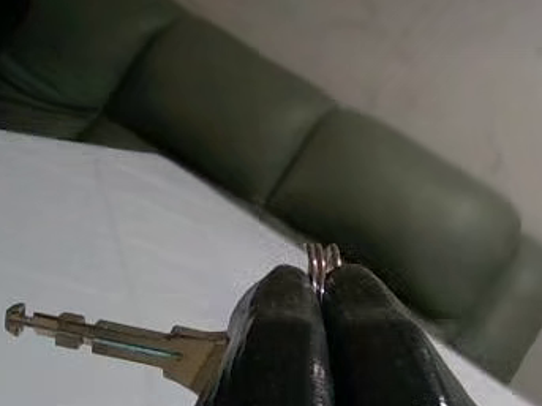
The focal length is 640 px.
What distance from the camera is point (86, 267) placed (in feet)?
1.30

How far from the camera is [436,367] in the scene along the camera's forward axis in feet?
0.23

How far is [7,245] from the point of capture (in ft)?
1.18

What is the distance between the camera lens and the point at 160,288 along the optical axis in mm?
431

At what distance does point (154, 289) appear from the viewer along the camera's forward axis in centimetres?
42.6

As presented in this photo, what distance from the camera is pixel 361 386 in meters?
0.07

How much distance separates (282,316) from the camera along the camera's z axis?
0.246 ft

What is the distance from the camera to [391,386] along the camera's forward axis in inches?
2.57

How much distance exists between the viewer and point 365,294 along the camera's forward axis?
8.5 centimetres
